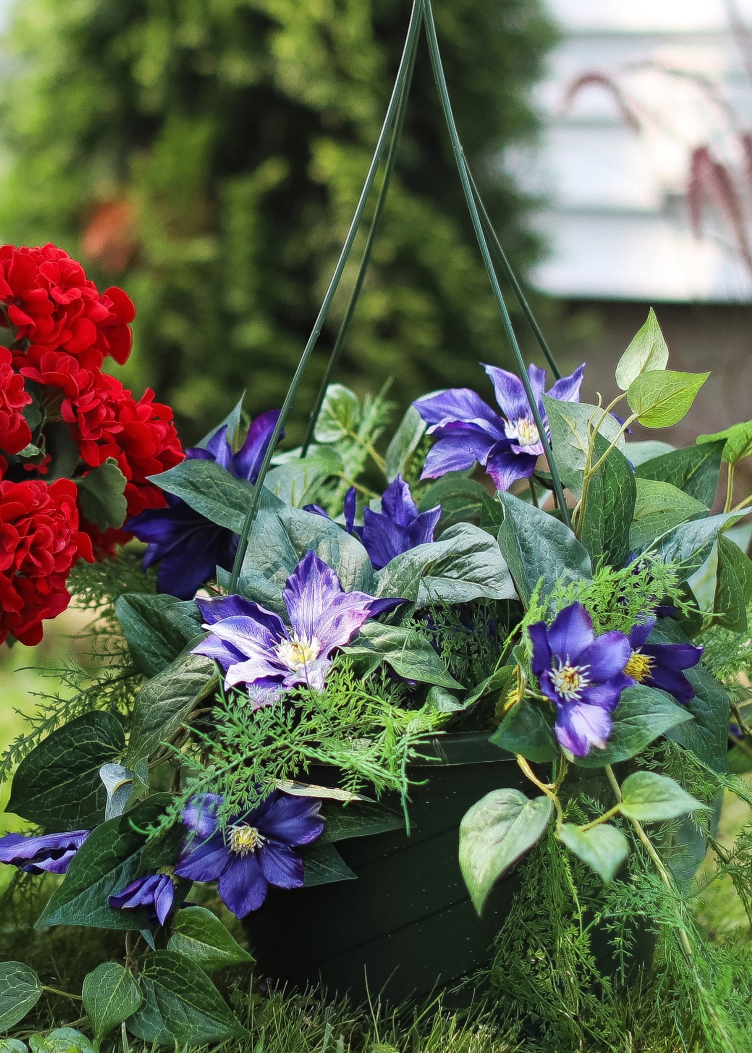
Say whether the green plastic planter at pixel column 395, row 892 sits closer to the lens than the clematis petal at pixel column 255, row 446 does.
Yes
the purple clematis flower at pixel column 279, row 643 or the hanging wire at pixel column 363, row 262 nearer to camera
The purple clematis flower
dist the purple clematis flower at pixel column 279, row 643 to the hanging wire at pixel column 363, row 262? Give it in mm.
364 mm
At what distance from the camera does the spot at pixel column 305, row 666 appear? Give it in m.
0.869 m
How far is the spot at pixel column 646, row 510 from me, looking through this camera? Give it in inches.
38.1 in
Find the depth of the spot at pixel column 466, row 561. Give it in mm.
928 mm
